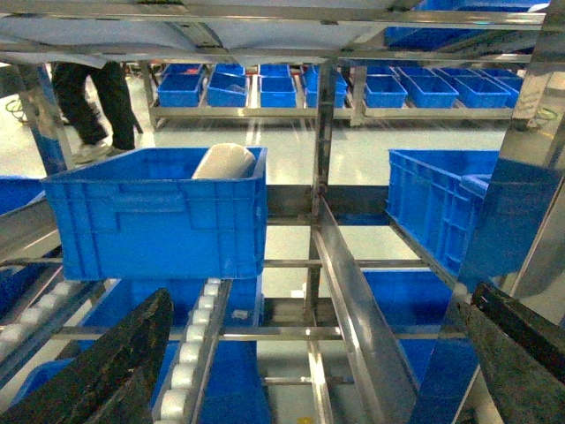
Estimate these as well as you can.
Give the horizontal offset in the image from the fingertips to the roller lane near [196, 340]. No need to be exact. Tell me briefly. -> I'd say 5 in to the left.
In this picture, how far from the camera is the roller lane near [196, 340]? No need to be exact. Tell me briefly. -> The depth is 18 in.
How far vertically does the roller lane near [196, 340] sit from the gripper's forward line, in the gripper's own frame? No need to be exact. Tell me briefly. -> I'd say 11 in down.
